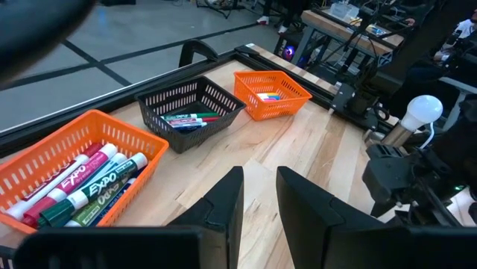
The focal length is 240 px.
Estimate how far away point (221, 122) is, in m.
0.406
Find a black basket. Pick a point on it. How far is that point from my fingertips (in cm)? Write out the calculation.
Where the fingertips would meet: pixel (262, 179), depth ≈ 11.0 cm
Black basket: pixel (196, 96), depth ≈ 47.2 cm
Forward = object depth - fingertip depth = 47.2 - 11.0 = 36.2 cm
Right of the fingertips ≈ -9.6 cm
Down from the fingertips ≈ -9.8 cm
Total distance = √(forward² + right² + down²) = √(36.2² + (-9.6)² + (-9.8)²) = 38.7 cm
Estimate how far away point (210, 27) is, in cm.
345.8
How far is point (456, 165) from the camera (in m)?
0.238
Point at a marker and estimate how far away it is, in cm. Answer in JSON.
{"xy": [55, 216], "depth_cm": 22.5}
